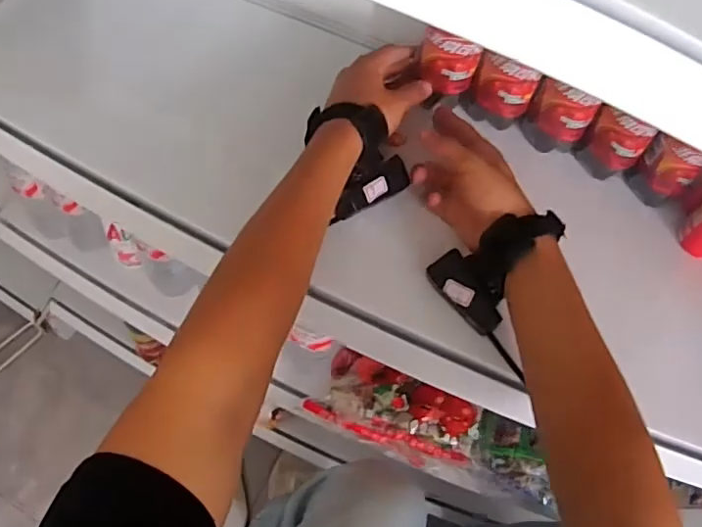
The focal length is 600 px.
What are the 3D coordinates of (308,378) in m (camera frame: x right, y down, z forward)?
(-0.053, 0.146, 0.751)

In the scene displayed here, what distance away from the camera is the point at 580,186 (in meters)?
0.592

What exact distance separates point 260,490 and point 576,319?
2.895 feet

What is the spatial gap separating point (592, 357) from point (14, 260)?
3.429ft

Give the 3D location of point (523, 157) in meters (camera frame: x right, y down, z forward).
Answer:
(0.178, -0.107, 0.597)

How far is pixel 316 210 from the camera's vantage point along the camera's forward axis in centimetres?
41.7

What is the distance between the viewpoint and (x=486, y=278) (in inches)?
18.15

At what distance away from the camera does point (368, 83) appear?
516 mm

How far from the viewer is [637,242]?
574 mm

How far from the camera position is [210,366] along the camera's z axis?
1.032 feet

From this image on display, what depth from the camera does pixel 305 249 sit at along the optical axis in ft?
1.309

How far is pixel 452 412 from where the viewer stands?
0.637 metres

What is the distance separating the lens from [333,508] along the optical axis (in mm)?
582

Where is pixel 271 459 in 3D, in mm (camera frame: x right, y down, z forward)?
(-153, 379, 1110)
